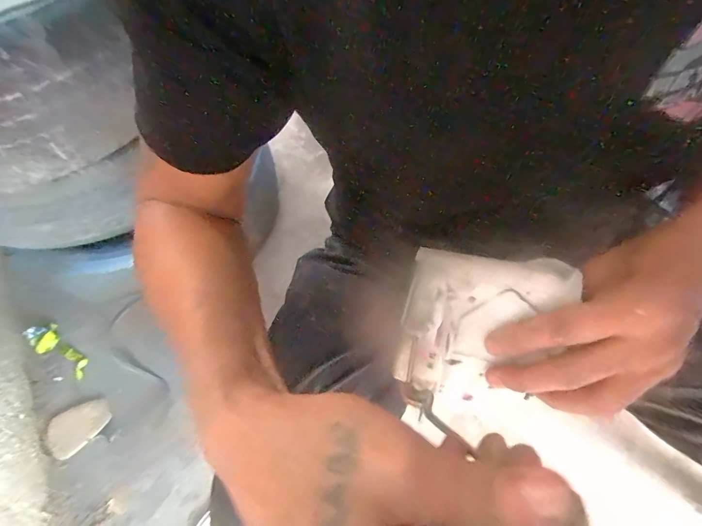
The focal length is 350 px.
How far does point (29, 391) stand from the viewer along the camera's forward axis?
0.63 metres

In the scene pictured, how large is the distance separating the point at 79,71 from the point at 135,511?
643 mm

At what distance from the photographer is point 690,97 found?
191 mm

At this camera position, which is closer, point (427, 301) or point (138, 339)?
point (427, 301)

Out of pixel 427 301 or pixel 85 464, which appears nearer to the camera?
pixel 427 301

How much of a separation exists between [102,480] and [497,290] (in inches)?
27.94

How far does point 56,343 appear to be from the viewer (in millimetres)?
708

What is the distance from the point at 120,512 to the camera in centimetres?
56.4

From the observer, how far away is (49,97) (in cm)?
41.8

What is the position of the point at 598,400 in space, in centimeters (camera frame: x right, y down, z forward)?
(15.3, 8.5, 21.8)

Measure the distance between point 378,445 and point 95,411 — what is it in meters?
0.73

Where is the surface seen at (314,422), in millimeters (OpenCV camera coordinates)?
(-13, 59, 131)

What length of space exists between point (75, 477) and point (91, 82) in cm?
61.2

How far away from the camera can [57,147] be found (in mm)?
456

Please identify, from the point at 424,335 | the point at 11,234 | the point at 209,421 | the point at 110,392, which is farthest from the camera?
the point at 110,392

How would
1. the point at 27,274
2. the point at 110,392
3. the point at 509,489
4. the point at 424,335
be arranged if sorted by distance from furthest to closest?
the point at 27,274
the point at 110,392
the point at 424,335
the point at 509,489

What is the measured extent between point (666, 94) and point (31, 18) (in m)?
0.57

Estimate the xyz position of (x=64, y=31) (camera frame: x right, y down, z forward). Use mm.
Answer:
(-317, -256, 391)

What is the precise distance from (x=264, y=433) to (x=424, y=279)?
0.447 feet

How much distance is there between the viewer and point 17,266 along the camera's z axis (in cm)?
74.6

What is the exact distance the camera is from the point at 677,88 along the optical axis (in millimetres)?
186

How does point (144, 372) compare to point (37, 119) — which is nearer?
point (37, 119)

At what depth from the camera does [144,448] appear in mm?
618
